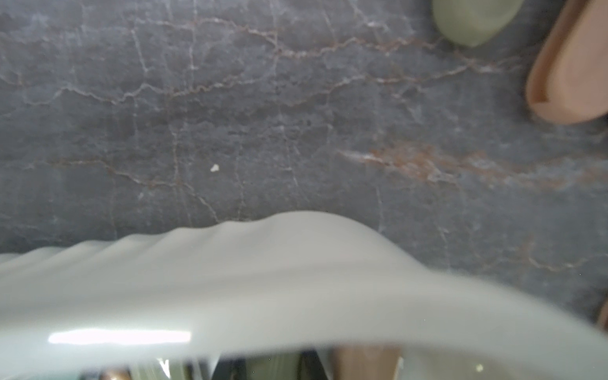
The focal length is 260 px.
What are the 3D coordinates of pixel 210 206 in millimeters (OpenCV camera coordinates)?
(-33, 5, 90)

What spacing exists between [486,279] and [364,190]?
0.053 meters

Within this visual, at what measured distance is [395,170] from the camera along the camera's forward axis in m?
0.093

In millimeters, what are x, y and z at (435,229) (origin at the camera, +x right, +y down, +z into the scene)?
(44, 12, 99)

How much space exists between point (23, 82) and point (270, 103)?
0.085m

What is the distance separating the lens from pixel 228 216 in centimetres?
9.1

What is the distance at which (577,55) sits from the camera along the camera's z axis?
8.2cm

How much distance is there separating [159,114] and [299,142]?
0.048 meters

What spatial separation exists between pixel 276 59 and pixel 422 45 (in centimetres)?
4.6

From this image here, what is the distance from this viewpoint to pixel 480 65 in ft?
0.293

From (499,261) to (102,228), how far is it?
14.1cm

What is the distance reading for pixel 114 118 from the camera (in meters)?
0.081

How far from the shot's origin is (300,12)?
8.1cm

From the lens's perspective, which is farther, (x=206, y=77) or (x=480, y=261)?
(x=480, y=261)

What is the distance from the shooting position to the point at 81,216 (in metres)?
0.086

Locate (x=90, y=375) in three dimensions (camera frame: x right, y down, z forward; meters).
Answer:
(-0.069, 0.055, 0.078)

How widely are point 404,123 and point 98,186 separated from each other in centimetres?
10.7

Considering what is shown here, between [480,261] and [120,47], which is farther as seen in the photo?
[480,261]

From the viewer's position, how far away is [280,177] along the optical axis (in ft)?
0.296

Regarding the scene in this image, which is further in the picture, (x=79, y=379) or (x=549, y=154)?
(x=549, y=154)

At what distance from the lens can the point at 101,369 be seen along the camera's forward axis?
0.262 feet
